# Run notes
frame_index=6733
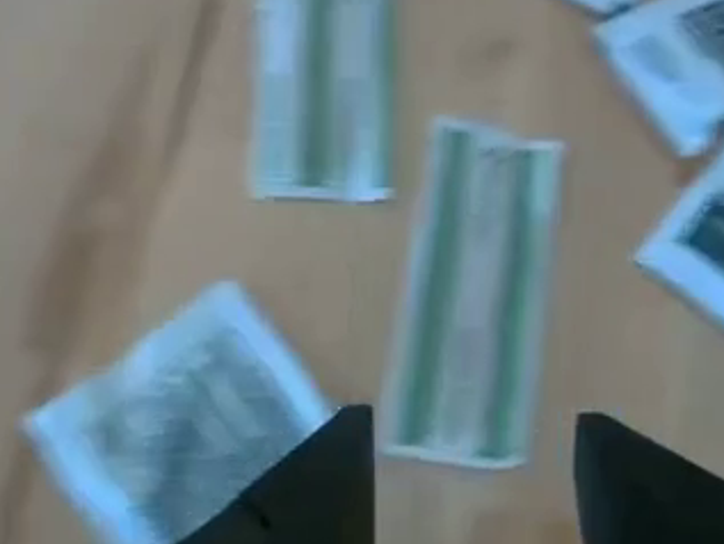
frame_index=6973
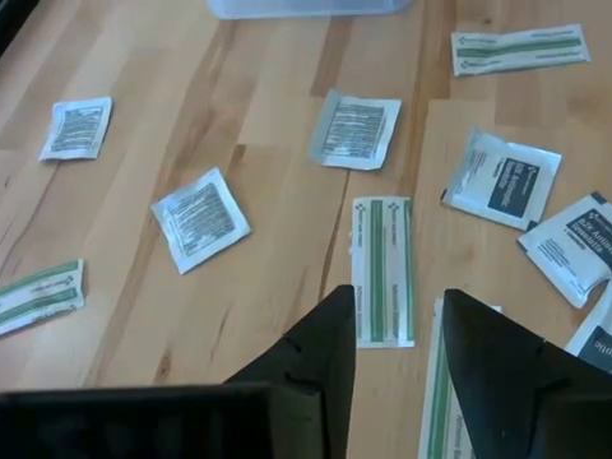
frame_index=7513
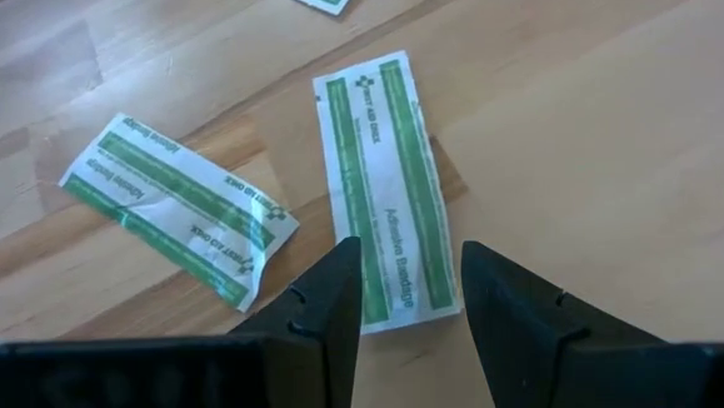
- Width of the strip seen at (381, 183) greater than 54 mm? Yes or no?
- No
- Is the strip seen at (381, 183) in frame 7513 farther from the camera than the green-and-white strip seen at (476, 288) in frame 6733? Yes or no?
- No
